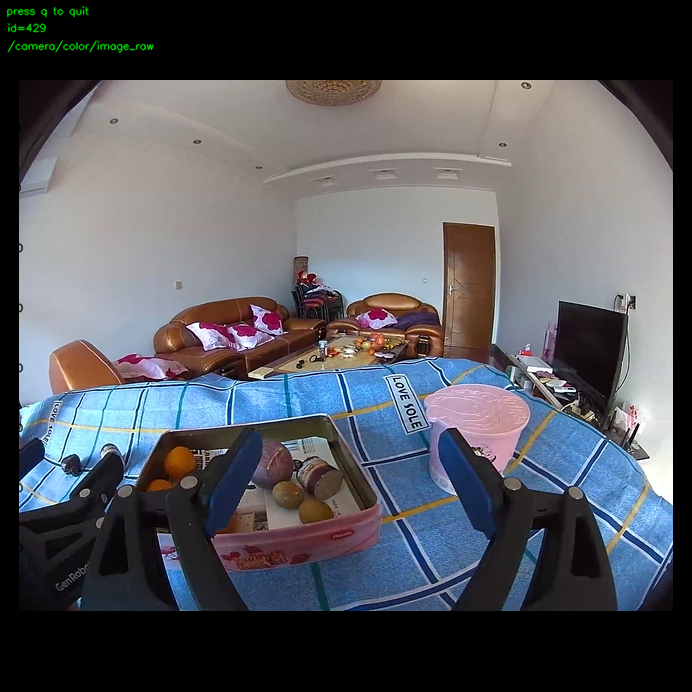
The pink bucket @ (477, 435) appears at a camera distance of 0.17 m.
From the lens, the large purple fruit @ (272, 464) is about 0.20 m away.
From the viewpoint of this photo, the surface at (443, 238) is 3.53 m away.
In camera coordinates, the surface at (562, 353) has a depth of 1.29 m.
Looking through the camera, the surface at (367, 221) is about 3.80 m away.
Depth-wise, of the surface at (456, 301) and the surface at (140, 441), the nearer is the surface at (140, 441).
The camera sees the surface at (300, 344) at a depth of 2.86 m.
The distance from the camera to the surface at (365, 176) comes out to 3.18 m.
